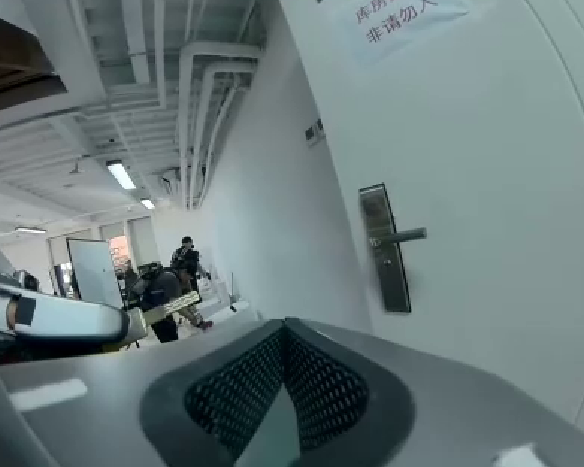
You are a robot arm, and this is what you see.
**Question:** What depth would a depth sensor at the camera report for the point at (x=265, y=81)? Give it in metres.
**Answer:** That's 1.29m.

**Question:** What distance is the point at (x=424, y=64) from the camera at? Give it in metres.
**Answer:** Somewhere near 0.37m.

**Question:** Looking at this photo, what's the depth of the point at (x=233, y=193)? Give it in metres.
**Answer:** 2.32m or so.

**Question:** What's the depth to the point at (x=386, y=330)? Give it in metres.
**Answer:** Maybe 0.59m.

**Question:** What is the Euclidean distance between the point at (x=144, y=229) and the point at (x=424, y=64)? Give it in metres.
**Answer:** Looks like 4.30m.

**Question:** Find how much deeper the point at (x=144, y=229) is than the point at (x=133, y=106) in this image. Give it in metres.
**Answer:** My estimate is 2.14m.

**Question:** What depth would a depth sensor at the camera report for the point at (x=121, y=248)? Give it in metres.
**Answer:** The point at (x=121, y=248) sits about 3.41m away.

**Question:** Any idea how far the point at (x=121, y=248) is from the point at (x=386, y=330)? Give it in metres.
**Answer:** About 4.29m apart.

